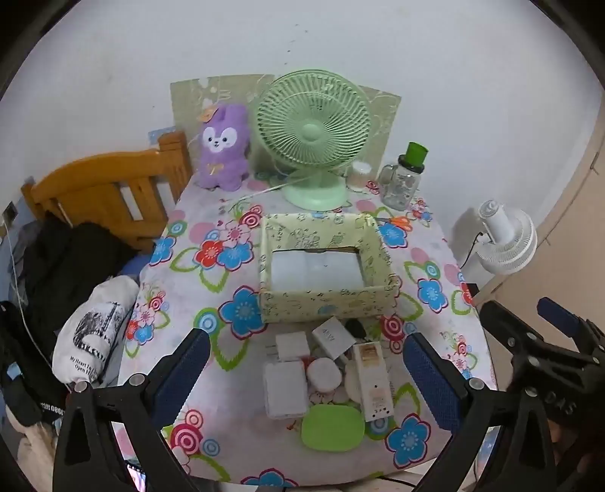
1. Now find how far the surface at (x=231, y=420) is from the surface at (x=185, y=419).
7.2 cm
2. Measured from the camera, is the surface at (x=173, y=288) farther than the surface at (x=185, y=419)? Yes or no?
yes
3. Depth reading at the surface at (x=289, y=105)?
31.6 cm
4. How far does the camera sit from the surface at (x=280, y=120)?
34.1 cm
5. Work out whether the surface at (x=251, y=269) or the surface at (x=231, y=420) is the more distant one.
the surface at (x=251, y=269)
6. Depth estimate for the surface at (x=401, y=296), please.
42.3 cm
